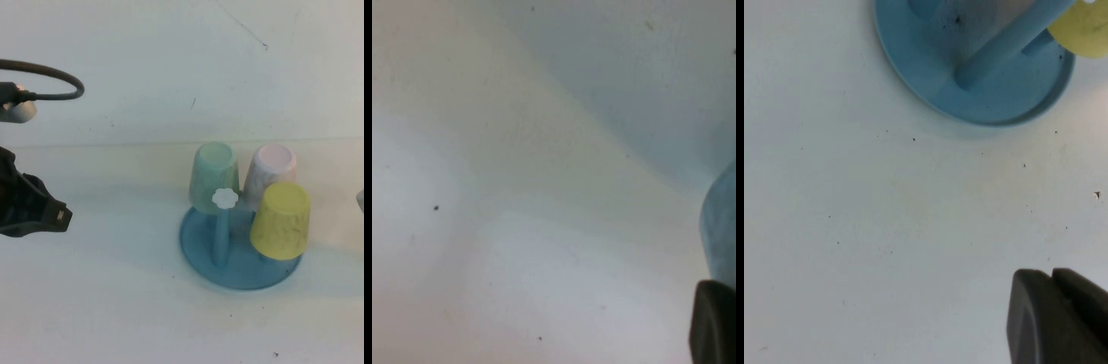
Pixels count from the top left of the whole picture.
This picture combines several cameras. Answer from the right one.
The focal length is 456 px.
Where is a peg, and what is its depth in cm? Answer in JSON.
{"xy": [1009, 45], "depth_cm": 32.9}
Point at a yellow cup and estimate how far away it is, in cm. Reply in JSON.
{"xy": [1087, 30], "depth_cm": 32.5}
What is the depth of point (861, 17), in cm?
38.1
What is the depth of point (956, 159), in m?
0.38
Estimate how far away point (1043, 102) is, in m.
0.41
